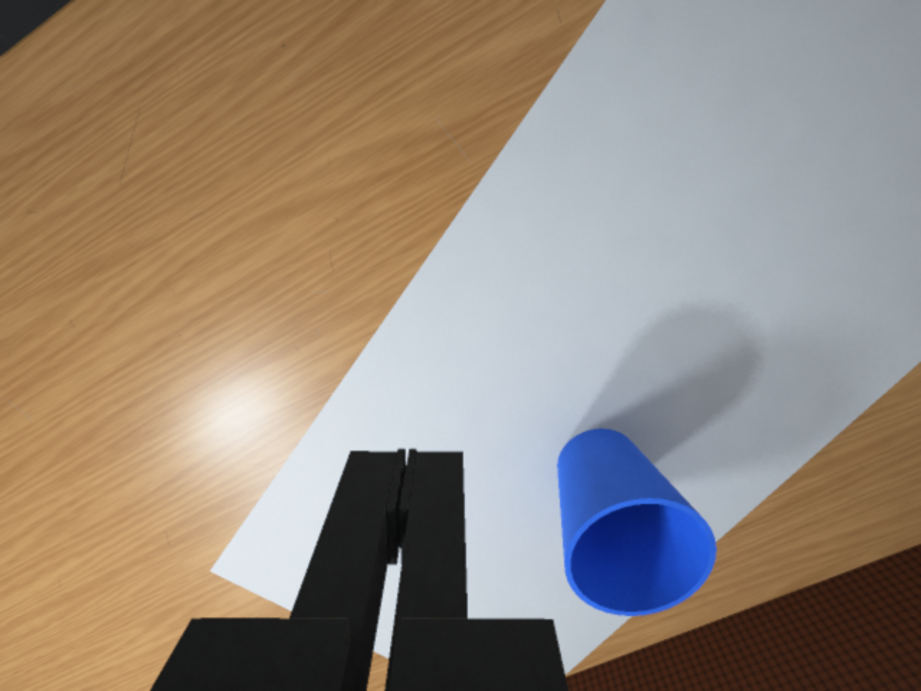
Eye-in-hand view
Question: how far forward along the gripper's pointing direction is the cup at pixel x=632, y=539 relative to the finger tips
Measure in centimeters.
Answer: approx. 14.2cm

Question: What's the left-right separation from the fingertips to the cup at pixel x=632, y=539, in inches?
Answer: right by 4.5in

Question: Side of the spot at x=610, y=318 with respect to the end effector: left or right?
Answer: right

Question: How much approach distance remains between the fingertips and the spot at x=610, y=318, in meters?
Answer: approx. 0.179m

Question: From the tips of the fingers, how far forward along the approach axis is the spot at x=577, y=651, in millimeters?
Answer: approx. 186mm

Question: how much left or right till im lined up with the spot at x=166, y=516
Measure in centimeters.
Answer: left by 18.6cm

